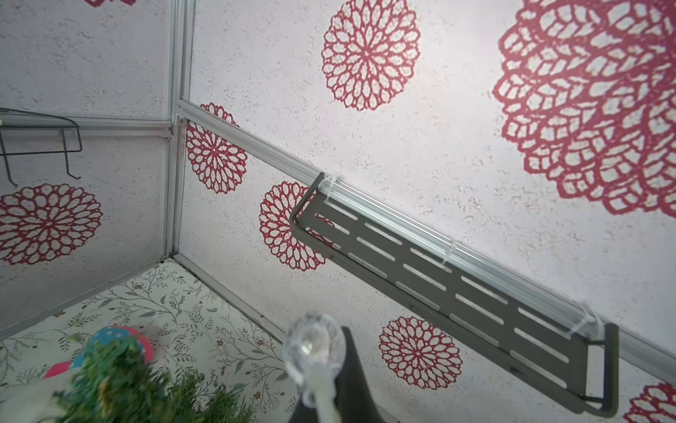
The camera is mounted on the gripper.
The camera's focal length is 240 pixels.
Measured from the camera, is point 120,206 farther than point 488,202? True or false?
True
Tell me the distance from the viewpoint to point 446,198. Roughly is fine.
Relative to the camera, point 446,198 sits at a depth of 41 centimetres.
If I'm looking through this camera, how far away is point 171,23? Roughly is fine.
The estimated depth of point 171,23 from the camera is 51 centimetres.
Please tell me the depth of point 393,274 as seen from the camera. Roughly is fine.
The picture puts point 393,274 at a depth of 40 centimetres.
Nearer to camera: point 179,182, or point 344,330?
Checking point 179,182 against point 344,330, the one with less depth is point 344,330.
